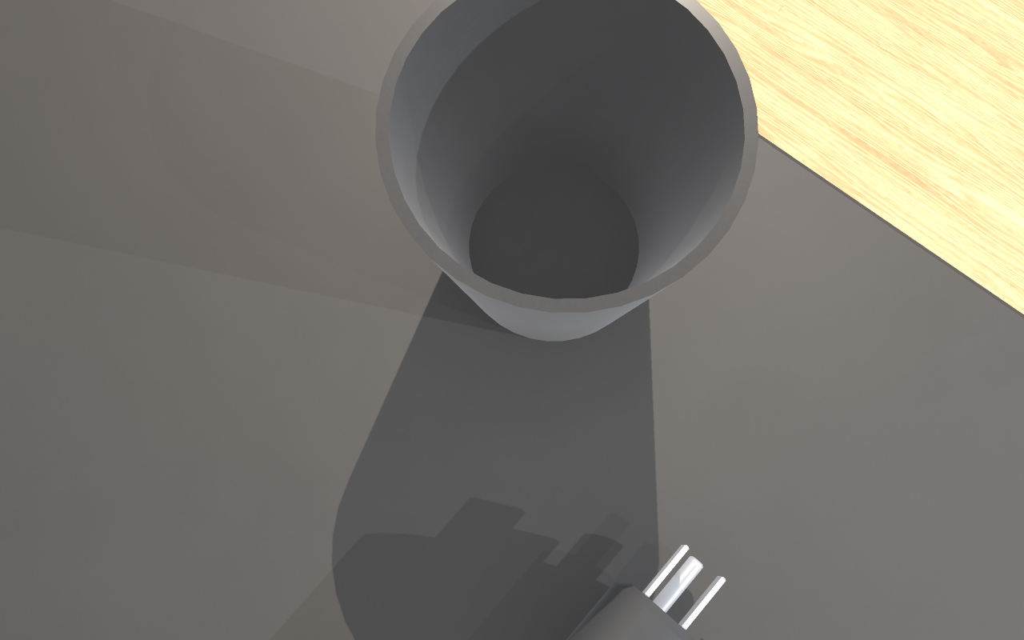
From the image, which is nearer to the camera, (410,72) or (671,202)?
(410,72)

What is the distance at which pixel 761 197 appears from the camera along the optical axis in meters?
0.33

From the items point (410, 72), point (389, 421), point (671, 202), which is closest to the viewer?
point (410, 72)

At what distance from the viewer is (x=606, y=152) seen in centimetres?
30.8

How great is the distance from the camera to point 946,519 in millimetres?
306

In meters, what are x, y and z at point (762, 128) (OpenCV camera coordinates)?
(0.264, -0.202, 1.094)

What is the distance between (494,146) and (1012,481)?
0.597ft

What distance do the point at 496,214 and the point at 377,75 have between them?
6.2 cm

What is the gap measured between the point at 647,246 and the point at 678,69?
0.228ft

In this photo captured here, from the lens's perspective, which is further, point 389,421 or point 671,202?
point 389,421

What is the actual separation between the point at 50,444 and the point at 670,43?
0.21 metres

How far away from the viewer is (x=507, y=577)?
0.30m

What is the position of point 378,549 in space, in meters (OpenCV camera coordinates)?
(-0.039, 0.067, 0.306)

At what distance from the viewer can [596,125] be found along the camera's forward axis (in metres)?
0.30

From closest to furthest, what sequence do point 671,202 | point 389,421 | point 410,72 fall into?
point 410,72, point 671,202, point 389,421

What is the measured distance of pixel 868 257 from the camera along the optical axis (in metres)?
0.32

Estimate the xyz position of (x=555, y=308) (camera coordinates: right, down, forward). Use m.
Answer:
(0.009, -0.002, 0.218)

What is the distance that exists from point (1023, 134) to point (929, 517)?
922mm

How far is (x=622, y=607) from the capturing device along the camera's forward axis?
0.893 feet

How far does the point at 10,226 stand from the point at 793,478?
25.4cm

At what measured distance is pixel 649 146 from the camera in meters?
0.29

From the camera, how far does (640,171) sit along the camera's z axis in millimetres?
300
